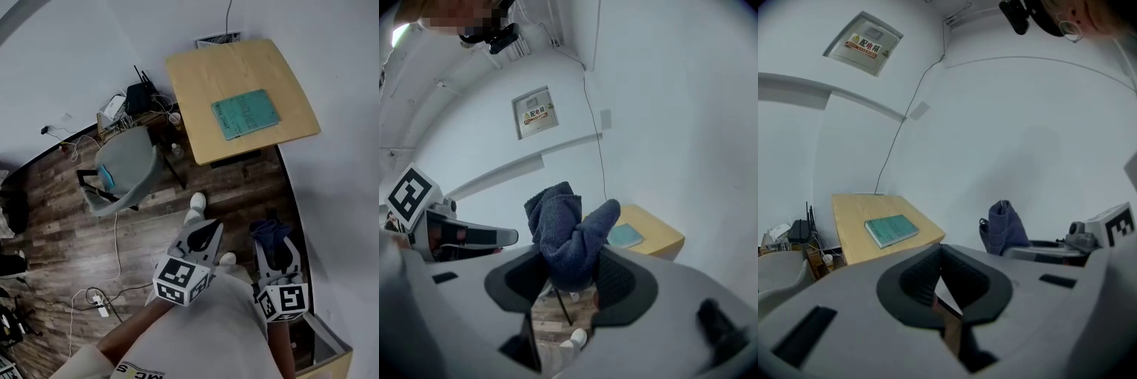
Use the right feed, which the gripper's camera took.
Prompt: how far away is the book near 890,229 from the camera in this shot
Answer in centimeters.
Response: The depth is 50.7 centimeters.

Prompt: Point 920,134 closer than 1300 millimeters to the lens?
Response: yes

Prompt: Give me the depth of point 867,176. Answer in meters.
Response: Maybe 0.864 meters.

